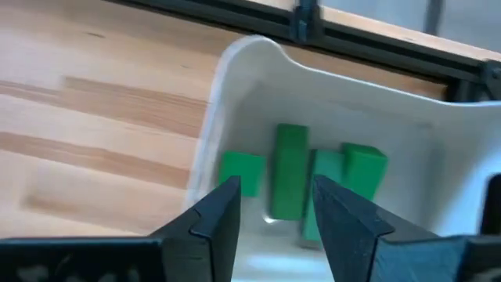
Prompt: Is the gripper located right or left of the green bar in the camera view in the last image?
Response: left

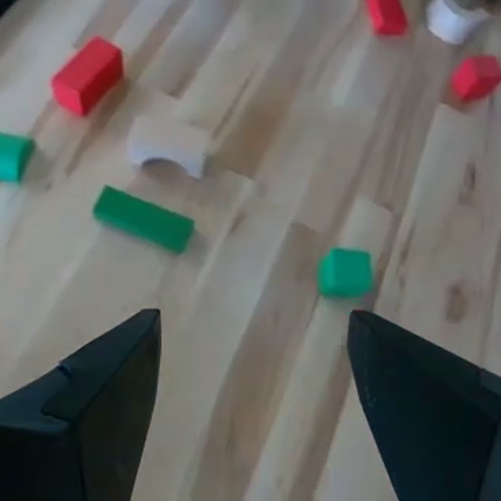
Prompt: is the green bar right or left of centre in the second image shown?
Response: left

